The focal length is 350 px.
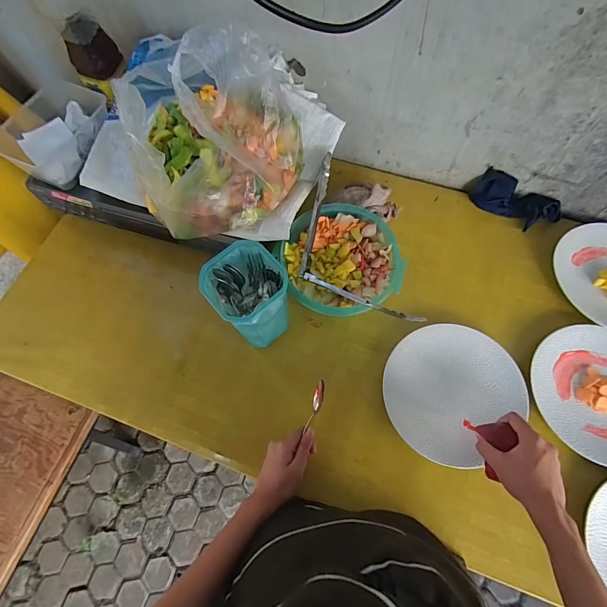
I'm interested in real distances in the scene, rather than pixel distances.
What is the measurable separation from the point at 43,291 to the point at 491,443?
741 millimetres

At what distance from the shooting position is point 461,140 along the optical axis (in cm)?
59.6

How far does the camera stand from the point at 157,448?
1.24 metres

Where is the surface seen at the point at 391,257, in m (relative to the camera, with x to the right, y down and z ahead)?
(0.142, -0.075, 0.569)

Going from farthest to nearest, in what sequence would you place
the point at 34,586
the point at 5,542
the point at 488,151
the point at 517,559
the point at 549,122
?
the point at 34,586 > the point at 5,542 > the point at 488,151 > the point at 549,122 > the point at 517,559

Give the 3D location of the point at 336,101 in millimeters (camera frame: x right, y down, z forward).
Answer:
(57, -346, 608)

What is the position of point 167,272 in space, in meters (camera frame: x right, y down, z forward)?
(-0.247, -0.056, 0.643)

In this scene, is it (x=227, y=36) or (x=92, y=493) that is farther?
(x=92, y=493)

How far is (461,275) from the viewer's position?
62.2 centimetres

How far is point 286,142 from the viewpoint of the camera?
0.54 m

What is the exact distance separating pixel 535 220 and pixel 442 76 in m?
0.30

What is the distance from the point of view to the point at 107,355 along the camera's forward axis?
58.1 cm

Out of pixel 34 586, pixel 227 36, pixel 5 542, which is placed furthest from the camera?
pixel 34 586

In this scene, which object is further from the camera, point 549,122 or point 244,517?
point 549,122

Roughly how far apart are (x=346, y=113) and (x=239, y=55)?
24.2 cm

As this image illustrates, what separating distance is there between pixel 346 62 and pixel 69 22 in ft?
1.32

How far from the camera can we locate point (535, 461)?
0.41 metres

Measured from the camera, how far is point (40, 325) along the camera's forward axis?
600mm

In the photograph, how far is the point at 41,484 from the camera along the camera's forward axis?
2.502 ft

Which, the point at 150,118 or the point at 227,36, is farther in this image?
the point at 150,118

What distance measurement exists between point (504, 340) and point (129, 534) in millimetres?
1276

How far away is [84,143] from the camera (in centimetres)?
60.2

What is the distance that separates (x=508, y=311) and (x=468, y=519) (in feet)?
1.06
